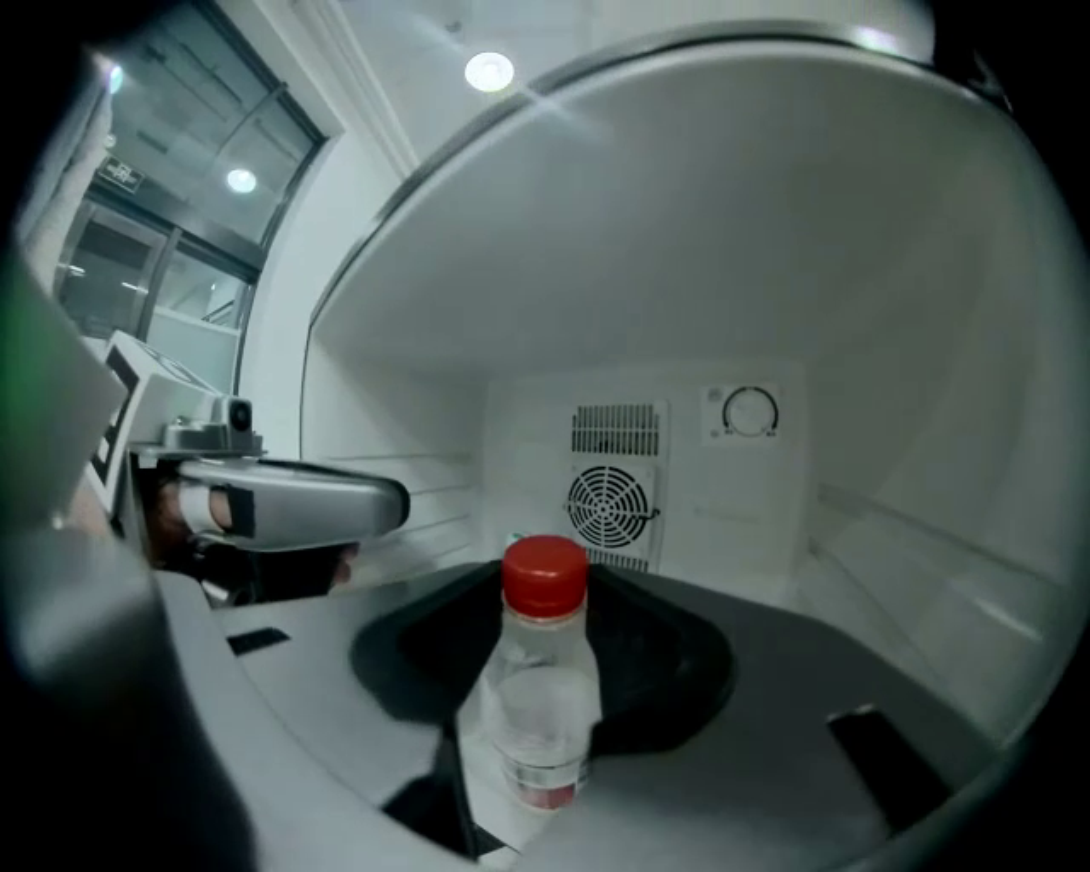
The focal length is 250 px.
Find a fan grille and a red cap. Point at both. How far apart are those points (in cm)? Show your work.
Fan grille: at (610, 513), depth ≈ 23.4 cm
Red cap: at (532, 579), depth ≈ 8.0 cm
Offset in the image plane ≈ 6.8 cm
Depth offset = 23.4 - 8.0 = 15.4 cm
Distance = √(offset in the image plane² + depth offset²) = √(6.8² + 15.4²) = 16.8 cm
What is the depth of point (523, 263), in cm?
10.1
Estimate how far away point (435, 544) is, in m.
0.274
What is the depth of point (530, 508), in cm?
29.2
